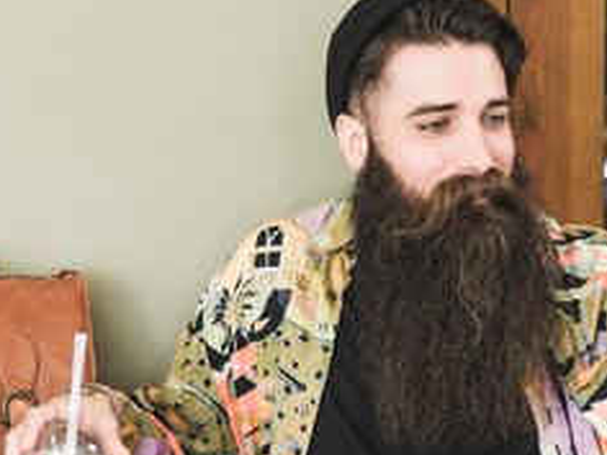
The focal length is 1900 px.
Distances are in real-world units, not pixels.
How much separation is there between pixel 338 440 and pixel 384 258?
9.3 inches

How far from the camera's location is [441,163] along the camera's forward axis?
233cm

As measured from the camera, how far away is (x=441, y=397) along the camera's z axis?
7.36ft

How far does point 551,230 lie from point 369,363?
11.1 inches

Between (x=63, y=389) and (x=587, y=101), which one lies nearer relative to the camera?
(x=63, y=389)

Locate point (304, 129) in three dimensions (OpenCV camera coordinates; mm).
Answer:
(1, -131, 2572)

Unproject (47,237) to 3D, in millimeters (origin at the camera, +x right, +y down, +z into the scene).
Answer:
(-346, 14, 2559)

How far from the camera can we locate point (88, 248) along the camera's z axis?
2564 mm

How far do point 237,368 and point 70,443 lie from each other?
339 mm

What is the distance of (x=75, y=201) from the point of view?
2.56 m

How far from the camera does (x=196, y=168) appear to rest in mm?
2568

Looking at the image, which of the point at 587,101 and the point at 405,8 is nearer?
the point at 405,8

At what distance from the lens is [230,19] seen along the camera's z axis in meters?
2.56

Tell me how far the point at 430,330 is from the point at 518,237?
0.50 feet

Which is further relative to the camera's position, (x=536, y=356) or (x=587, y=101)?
(x=587, y=101)

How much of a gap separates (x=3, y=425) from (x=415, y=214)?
0.57m

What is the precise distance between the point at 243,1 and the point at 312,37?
4.1 inches

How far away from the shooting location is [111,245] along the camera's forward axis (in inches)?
101

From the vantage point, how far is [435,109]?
2325mm

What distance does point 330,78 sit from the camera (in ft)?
7.94

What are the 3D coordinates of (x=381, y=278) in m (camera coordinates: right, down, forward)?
(0.10, 0.06, 2.36)
